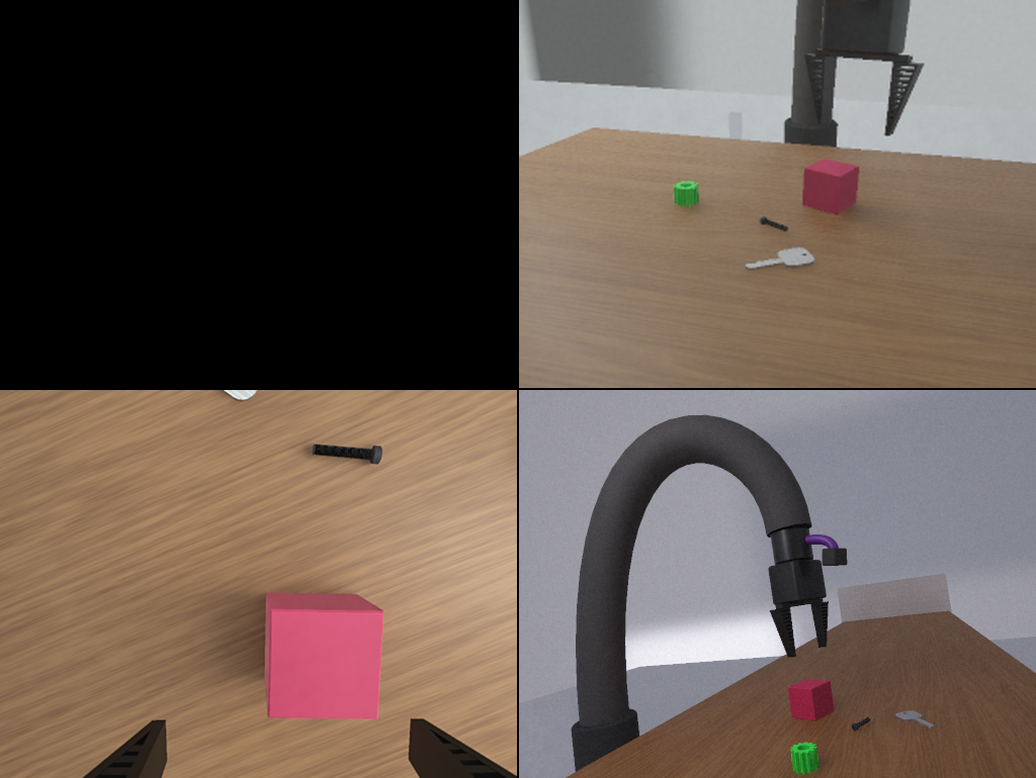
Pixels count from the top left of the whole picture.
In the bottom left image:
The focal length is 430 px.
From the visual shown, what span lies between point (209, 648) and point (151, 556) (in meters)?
0.051

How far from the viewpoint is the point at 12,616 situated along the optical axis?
197 mm

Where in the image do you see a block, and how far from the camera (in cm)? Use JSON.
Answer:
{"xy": [322, 656], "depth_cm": 15.8}

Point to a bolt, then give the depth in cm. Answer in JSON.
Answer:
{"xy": [350, 452], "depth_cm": 18.4}

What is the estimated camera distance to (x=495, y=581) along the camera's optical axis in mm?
198

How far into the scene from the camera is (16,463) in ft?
0.617

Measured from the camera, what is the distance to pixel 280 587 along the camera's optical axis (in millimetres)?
197

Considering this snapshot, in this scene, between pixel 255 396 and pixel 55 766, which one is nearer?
pixel 255 396

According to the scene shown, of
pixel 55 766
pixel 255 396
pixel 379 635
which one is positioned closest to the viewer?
pixel 379 635

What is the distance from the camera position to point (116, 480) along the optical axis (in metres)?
0.190

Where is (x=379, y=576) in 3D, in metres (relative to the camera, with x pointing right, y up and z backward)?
(0.056, 0.004, -0.197)

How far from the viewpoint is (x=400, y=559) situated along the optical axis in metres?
0.196

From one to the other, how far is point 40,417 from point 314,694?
16.5cm

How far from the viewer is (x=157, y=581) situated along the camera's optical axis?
7.70 inches

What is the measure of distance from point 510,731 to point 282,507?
0.509ft

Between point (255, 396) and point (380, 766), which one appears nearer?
point (255, 396)

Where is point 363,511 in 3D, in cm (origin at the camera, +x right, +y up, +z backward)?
(4.7, 3.3, -19.3)

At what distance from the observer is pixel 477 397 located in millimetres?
188

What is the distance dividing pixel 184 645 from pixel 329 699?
0.075 m
